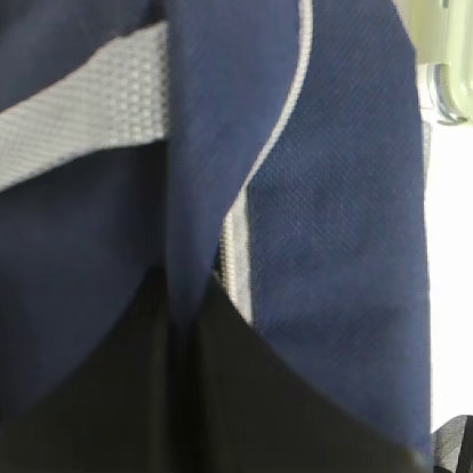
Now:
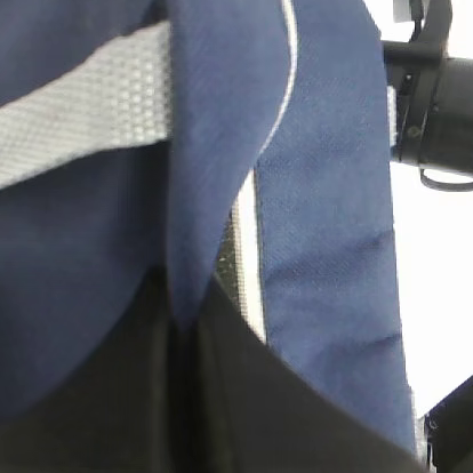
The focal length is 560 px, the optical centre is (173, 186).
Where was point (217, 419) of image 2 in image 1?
on the gripper
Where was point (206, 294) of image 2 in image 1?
on the gripper
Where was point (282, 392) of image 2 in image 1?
on the gripper
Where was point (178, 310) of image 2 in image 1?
on the gripper
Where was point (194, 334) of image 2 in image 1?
on the gripper
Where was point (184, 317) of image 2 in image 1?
on the gripper
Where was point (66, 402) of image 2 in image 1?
on the gripper
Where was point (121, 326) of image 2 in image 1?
on the gripper
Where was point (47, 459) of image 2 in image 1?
on the gripper
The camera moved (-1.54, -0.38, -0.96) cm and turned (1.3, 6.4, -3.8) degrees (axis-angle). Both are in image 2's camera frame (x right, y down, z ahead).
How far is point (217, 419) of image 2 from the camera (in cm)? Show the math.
Match in image 1: it moves with the camera, so can't triangulate
Depth by eye ≈ 6.7 cm
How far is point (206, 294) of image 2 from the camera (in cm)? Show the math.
Match in image 1: it moves with the camera, so can't triangulate
Depth by eye ≈ 10.4 cm
